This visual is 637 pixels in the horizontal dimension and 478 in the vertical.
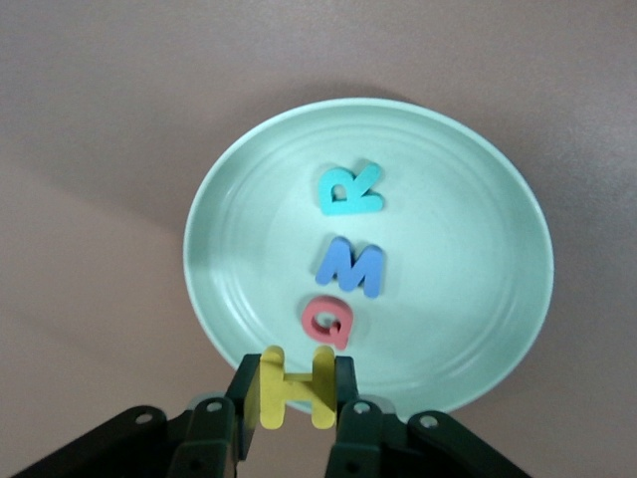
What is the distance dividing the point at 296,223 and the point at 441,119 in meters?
0.099

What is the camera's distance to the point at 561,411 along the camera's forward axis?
0.844 feet

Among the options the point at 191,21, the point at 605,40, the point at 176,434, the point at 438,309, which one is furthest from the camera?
the point at 438,309

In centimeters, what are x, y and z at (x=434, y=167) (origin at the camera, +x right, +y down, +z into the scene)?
(5.8, -3.9, 20.0)

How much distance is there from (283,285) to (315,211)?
2.14 inches

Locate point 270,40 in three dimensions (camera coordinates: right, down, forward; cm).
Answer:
(-2.6, -10.2, 19.3)

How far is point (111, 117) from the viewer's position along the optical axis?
0.223 metres

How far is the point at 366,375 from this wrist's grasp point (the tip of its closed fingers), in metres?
0.106

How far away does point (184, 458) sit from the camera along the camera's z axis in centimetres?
8.7

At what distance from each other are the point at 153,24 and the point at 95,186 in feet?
0.348

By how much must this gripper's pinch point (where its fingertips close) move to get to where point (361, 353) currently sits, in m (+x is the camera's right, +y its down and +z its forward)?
(0.037, 0.010, 0.090)

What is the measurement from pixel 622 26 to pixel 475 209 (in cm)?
9.9

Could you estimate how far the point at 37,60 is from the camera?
216 millimetres

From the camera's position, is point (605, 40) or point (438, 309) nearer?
point (605, 40)

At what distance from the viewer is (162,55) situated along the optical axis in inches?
8.05

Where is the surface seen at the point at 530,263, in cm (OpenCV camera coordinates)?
(10.8, 1.0, 19.8)

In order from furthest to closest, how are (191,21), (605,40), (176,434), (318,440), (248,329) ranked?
(318,440) → (248,329) → (191,21) → (605,40) → (176,434)

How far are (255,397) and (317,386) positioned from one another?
0.077ft

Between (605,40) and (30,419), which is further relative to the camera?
(30,419)

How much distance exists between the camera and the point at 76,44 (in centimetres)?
20.9

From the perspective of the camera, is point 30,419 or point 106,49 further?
point 30,419

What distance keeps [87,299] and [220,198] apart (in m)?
0.150

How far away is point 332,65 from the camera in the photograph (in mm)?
193

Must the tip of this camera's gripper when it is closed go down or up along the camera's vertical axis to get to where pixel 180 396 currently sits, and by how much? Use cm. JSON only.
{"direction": "down", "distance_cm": 6.2}

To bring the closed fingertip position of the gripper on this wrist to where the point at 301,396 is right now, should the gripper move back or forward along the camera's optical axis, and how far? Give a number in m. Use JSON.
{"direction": "back", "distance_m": 0.018}

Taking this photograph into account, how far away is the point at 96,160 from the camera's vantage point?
236mm

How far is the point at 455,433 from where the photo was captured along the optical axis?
0.104m
